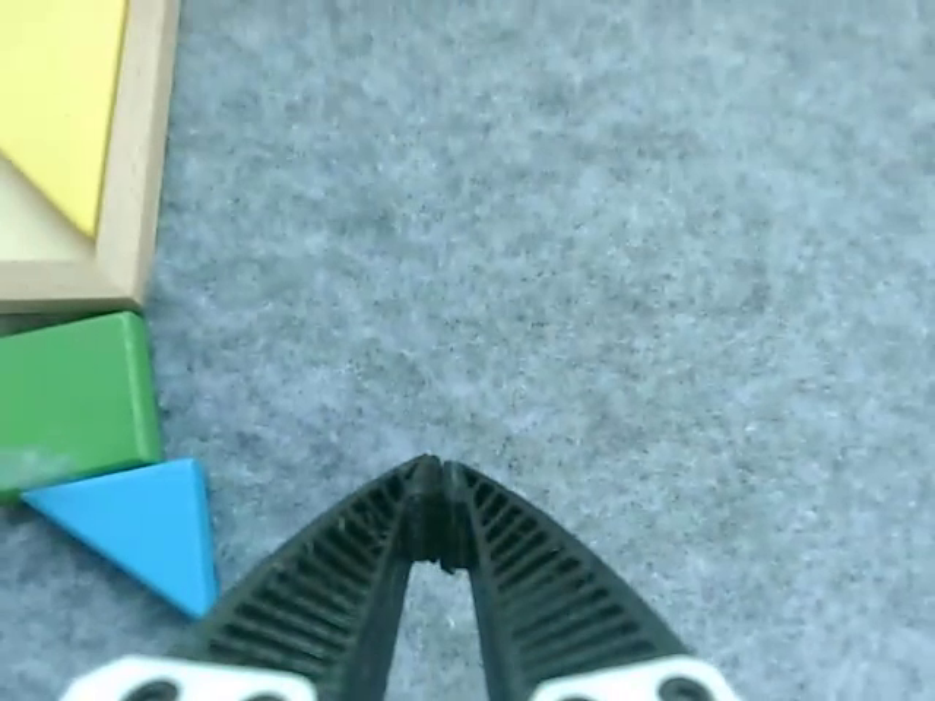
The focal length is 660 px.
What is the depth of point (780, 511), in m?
0.148
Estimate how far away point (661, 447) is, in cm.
15.1
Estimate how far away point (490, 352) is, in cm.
15.5
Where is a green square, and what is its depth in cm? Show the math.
Position in the image: (79, 415)
Edge pixels: (54, 327), (86, 474)
Span in the image = sqrt((86 - 54)**2 + (474 - 327)**2) = 150 px
Physical span ~ 3.4 cm
Distance = focal length * physical span / span in the image = 660 * 3.4 / 150 = 15.0 cm
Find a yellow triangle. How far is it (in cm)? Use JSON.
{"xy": [60, 44], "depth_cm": 16.5}
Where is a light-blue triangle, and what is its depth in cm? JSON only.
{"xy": [143, 517], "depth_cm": 13.4}
